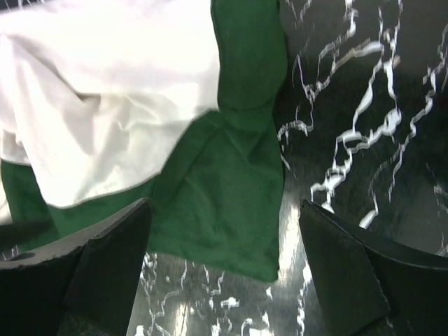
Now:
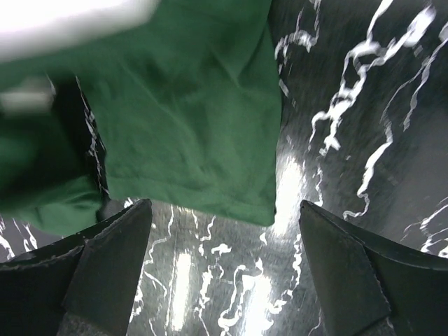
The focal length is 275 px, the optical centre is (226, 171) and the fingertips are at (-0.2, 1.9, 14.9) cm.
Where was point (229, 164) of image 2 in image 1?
[238, 225]
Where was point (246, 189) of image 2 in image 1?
[252, 248]
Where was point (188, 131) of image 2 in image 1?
[203, 196]
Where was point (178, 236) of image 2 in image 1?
[189, 289]
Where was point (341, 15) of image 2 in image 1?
[331, 110]
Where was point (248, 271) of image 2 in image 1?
[255, 324]
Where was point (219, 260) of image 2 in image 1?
[228, 313]
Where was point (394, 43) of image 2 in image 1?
[372, 132]
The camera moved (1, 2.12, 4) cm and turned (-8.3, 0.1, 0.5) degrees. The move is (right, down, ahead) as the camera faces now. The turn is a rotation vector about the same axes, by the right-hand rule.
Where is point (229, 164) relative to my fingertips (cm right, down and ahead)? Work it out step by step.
Same point in image 1: (238, 225)
Lens distortion: small
With the camera's turn undone = (238, 225) rotated by (8.3, -0.1, -0.5) degrees = (238, 184)
Disparity in y = 184 − 164 = 20 px
Pixels from centre = 184 − 171 = 13 px
Depth = (focal length × move down − pixels from centre × move ahead) / disparity = (275 × 2.12 − 13 × 4) / 20 = (583 − 52) / 20 = 531 / 20 = 26.6 cm
Right of the camera = (x − centre x) × depth / focal length = (229 − 226) × 26.6 / 275 = 0.3 cm
Down from the camera = (y − centre y) × depth / focal length = (164 − 171) × 26.6 / 275 = -0.7 cm
From the fingertips = (right, down, depth) − fingertips = (0.3, -0.7, 26.6) − (-0.2, 1.9, 14.9) = (0.5, -2.6, 11.7) cm
Is that point where the fingertips would close? no
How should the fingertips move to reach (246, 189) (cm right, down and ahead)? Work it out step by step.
Same point in image 1: (252, 248)
Lens distortion: small
With the camera's turn undone = (252, 248) rotated by (8.3, -0.1, -0.5) degrees = (251, 206)
Disparity in y = 206 − 189 = 17 px
Pixels from centre = 206 − 171 = 35 px
Depth = (focal length × move down − pixels from centre × move ahead) / disparity = (275 × 2.12 − 35 × 4) / 17 = (583 − 140) / 17 = 443 / 17 = 26.1 cm
Right of the camera = (x − centre x) × depth / focal length = (246 − 226) × 26.1 / 275 = 1.9 cm
Down from the camera = (y − centre y) × depth / focal length = (189 − 171) × 26.1 / 275 = 1.7 cm
From the fingertips = (right, down, depth) − fingertips = (1.9, 1.7, 26.1) − (-0.2, 1.9, 14.9) = (2.1, -0.2, 11.2) cm
Is that point where the fingertips would close? no
